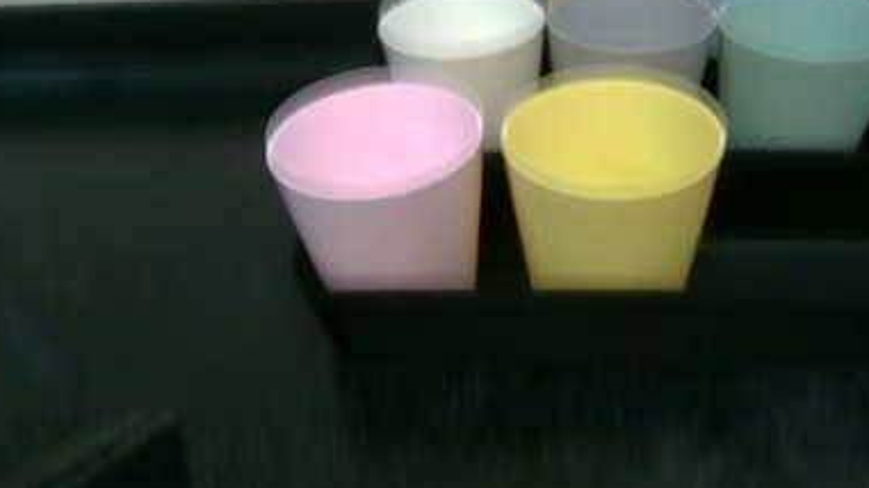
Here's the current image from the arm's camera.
Input: How wide does the yellow cup located at (610, 140) measure? Answer in a sentence.
Output: My estimate is 3 inches.
Input: Nearer to camera: the green cup located at (813, 39), or the yellow cup located at (610, 140)? Answer in a sentence.
Output: The yellow cup is closer.
